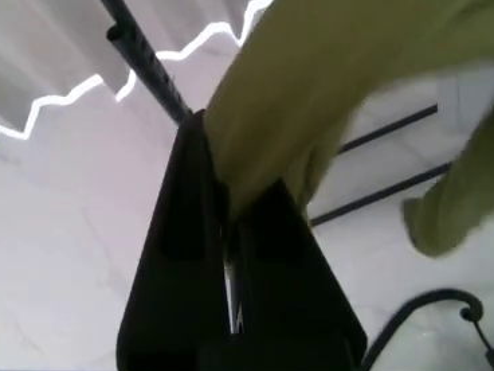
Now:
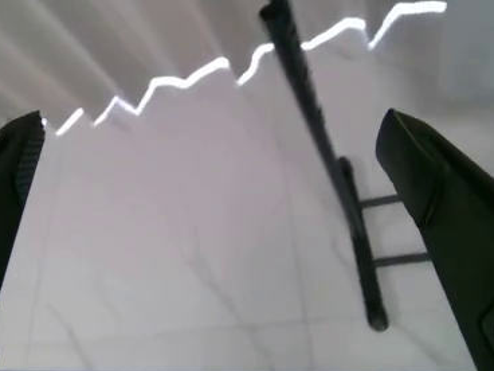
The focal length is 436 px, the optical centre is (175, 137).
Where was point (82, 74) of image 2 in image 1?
out of view
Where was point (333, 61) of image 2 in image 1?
[204, 58]
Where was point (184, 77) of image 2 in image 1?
[65, 94]
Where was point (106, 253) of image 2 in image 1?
[18, 292]
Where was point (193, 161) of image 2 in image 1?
[91, 179]
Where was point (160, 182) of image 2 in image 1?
[61, 206]
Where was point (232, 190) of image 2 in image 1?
[134, 199]
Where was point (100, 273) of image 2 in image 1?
[15, 315]
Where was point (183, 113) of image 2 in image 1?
[72, 133]
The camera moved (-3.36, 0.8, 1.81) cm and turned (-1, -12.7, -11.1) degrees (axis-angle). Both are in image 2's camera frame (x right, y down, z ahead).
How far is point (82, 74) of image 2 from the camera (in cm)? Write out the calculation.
In image 1: out of view, so can't triangulate
Depth by eye ~ 145.2 cm
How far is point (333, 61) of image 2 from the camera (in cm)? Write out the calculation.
In image 1: (204, 58)
Lens distortion: small
Corrected for the turn = (204, 58) rotated by (1, 12.7, 11.1) degrees = (320, 63)
Parallax in x = 320 - 333 = -13 px
Pixels from centre = 320 - 175 = 145 px
Depth = (focal length * move right - pixels from centre * move ahead) / parallax = (436 * (-3.36) - 145 * 1.81) / (-13) = (-1464.96 - 262.45) / (-13) = -1727.41 / (-13) = 132.9 cm
